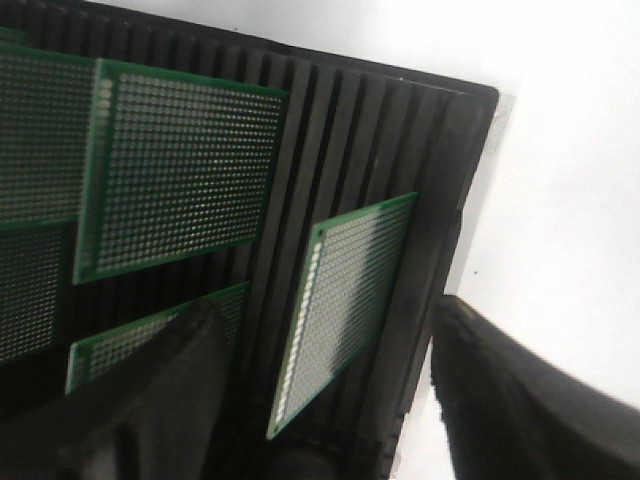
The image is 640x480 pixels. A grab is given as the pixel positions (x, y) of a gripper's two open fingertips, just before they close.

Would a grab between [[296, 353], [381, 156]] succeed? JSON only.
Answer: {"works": false, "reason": "finger_hits_object"}

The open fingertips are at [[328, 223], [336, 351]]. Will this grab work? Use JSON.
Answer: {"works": false, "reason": "too_narrow"}

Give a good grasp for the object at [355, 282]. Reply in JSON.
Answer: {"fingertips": [[277, 278], [385, 310]]}

